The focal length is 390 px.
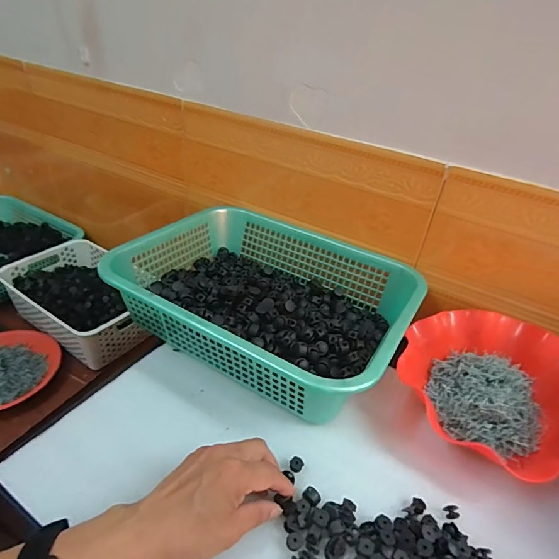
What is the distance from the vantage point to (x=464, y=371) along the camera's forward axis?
49.6 cm

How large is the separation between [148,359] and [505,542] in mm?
428

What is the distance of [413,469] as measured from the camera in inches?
16.34

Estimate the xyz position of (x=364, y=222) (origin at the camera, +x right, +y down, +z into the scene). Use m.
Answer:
(0.132, -0.089, 0.610)

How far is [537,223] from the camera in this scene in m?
0.482

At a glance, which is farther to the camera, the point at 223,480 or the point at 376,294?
the point at 376,294

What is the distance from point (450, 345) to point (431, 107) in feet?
1.100

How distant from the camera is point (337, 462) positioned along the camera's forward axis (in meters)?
0.422

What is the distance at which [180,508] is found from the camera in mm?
305

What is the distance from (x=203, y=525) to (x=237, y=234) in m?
0.493

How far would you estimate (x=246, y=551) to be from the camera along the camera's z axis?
34.4 centimetres

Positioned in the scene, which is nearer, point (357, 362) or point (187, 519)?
point (187, 519)

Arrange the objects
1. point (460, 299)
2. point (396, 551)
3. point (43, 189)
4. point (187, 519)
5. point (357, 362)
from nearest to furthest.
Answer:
point (187, 519)
point (396, 551)
point (357, 362)
point (460, 299)
point (43, 189)

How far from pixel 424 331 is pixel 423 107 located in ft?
1.030

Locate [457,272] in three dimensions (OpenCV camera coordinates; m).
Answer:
(0.257, -0.010, 0.566)

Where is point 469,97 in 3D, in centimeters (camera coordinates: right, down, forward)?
(26.4, -25.2, 54.3)

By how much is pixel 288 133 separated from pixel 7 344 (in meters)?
0.688

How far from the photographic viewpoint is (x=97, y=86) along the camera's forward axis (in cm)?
77.5

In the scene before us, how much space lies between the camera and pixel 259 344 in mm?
454

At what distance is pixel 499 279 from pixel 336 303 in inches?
8.94

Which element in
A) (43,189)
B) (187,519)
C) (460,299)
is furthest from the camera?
(43,189)

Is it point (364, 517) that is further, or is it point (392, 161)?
point (392, 161)

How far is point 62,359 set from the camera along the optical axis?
75.3 cm
